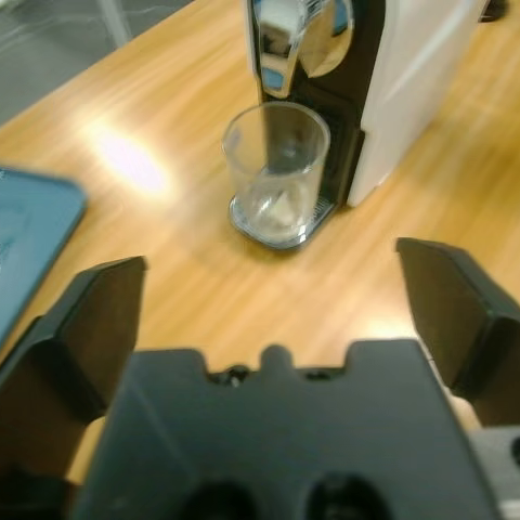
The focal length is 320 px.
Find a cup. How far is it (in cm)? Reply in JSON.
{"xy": [276, 141], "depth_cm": 26.2}
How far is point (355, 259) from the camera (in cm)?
30.3
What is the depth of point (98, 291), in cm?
8.8
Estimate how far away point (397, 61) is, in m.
0.187
